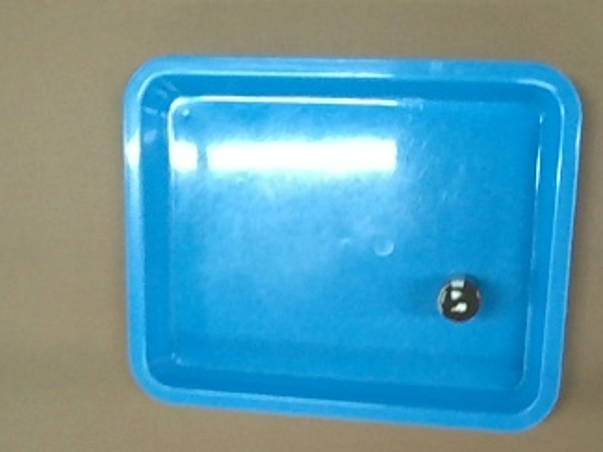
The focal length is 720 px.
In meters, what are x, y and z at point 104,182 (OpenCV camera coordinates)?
(-0.153, -0.032, 0.603)

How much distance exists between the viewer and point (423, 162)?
0.539m

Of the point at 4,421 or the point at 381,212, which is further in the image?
the point at 4,421

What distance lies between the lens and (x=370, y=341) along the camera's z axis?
1.823 ft

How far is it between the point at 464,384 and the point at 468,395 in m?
0.011

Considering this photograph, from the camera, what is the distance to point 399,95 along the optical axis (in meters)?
0.536

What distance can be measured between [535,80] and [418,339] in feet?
0.681

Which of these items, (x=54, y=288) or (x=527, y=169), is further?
(x=54, y=288)

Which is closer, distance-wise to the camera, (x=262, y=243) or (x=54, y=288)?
(x=262, y=243)

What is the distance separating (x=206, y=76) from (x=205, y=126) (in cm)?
4.2

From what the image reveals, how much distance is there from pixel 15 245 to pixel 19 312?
5.6 centimetres

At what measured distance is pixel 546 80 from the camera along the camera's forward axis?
0.487m

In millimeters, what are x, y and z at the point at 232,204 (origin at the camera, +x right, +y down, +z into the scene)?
(-51, -15, 577)

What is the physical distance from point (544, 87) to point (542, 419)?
24.7 cm

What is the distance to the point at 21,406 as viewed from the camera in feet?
2.080

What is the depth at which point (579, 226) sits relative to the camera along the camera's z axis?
513mm

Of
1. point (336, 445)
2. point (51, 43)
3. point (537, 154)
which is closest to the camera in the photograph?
point (537, 154)

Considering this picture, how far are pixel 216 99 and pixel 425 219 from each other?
0.184 metres

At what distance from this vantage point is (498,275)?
529mm

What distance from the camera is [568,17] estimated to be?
509 mm

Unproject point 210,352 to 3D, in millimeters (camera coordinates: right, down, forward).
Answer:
(-73, 104, 588)

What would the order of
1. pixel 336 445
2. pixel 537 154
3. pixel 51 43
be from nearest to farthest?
1. pixel 537 154
2. pixel 336 445
3. pixel 51 43

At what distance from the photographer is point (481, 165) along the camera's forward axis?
1.733 ft
